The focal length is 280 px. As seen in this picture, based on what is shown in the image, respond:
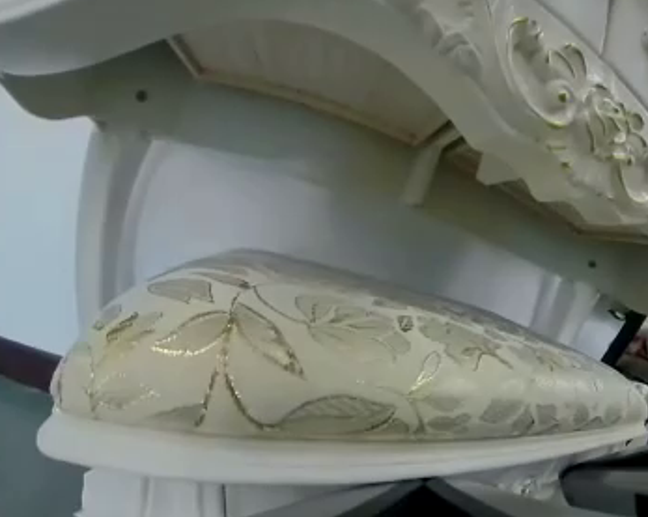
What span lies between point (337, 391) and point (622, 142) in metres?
0.182

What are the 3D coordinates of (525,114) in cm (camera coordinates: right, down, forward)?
(7.7, -6.7, 9.9)

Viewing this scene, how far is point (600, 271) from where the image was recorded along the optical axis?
40.5cm

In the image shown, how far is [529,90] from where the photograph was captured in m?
0.095

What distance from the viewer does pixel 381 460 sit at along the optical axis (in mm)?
78

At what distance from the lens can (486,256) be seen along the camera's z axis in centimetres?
46.5

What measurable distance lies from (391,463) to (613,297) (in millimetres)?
682

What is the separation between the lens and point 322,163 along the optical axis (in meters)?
0.443

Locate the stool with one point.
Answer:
(329,359)

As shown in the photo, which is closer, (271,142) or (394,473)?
(394,473)

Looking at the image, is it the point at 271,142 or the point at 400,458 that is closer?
the point at 400,458

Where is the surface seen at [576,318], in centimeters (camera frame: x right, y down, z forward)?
(53.1, 9.7, 43.8)

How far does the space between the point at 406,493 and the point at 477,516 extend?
2.8 cm

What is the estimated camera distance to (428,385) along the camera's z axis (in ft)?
0.292

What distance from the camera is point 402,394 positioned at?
0.087 metres

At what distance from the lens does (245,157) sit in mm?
444

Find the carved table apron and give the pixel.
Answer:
(536, 60)

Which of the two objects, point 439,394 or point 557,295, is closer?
point 439,394
